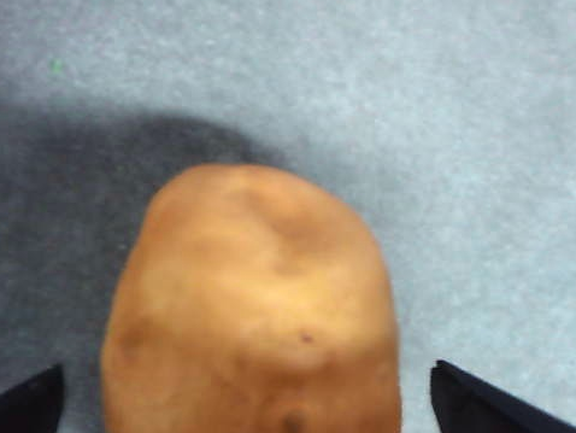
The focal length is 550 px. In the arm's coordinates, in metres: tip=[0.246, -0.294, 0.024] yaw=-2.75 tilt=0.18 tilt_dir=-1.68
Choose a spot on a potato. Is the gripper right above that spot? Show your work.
Potato: pixel (252, 367)
Going straight down, the gripper lands at: (248, 381)
Gap right in the picture ≈ -0.002 m
Gap up in the picture ≈ 0.018 m
Picture right, in the arm's axes = (cos(yaw), sin(yaw)) = (cos(-2.75), sin(-2.75)) = (-0.924, -0.382)
Picture up, in the arm's axes = (-sin(yaw), cos(yaw)) = (0.382, -0.924)
Move = gap right * picture right + gap up * picture up = -0.002 * (-0.924, -0.382) + 0.018 * (0.382, -0.924) = (0.009, -0.016) m
New position = tip + move = (0.246, -0.294) + (0.009, -0.016) = (0.255, -0.310) m
Distance to move = sqrt(0.009^2 + (-0.016)^2) = 0.018 m
Lined up (within 0.02 m)? 0.018 < 0.02, so yes
